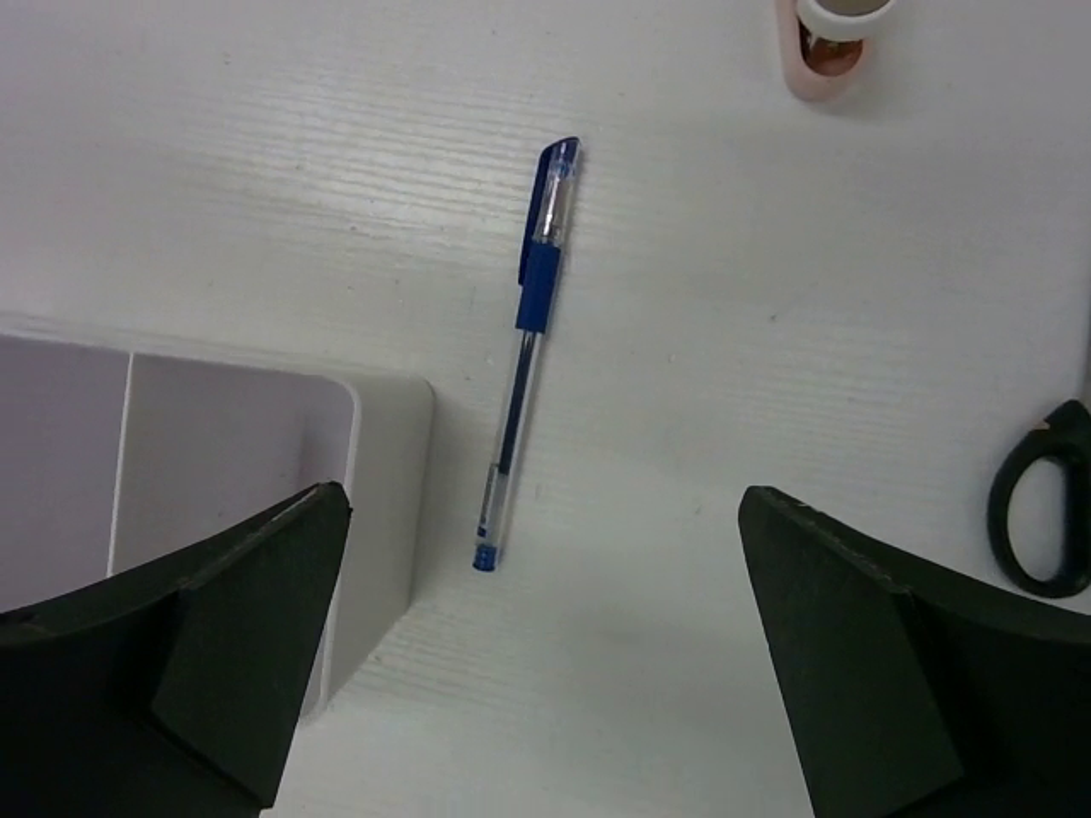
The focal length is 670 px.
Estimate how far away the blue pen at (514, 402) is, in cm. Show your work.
Physical span ≈ 14.7 cm
Opposite edges: (483, 569), (563, 140)
Span in pixels = sqrt((563 - 483)^2 + (569 - 140)^2) = 436 px
Depth = focal length * physical span / span in pixels = 670 * 14.7 / 436 = 22.6 cm
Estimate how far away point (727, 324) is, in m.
0.222
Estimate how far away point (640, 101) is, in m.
0.222
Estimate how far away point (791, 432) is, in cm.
22.1
